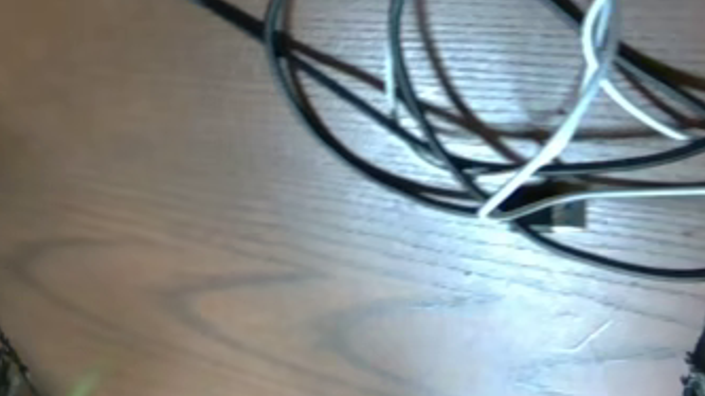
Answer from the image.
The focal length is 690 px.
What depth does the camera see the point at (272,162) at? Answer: Relative to the camera, the point at (272,162) sits at a depth of 0.322 m.
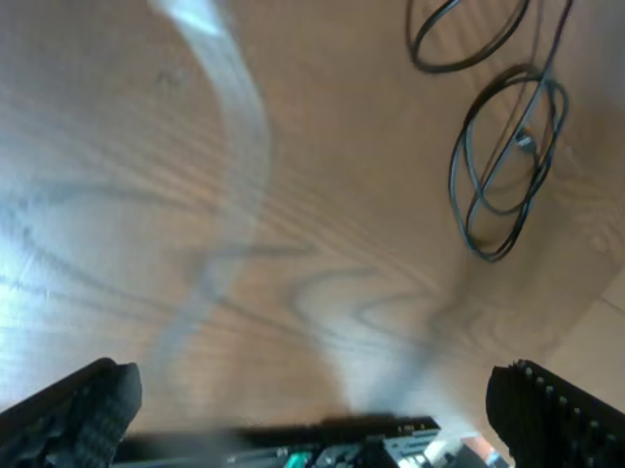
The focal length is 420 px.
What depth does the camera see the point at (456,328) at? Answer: Relative to the camera, the point at (456,328) sits at a depth of 0.571 m.
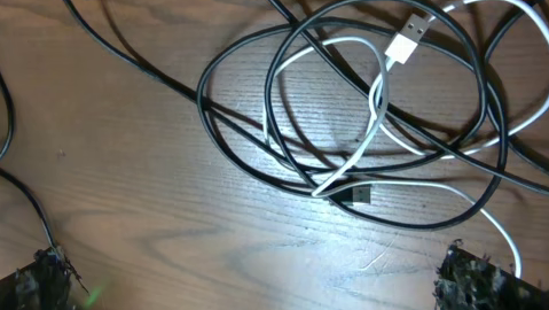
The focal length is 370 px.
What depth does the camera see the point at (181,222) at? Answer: Relative to the camera, the point at (181,222) sits at a depth of 0.354 m.
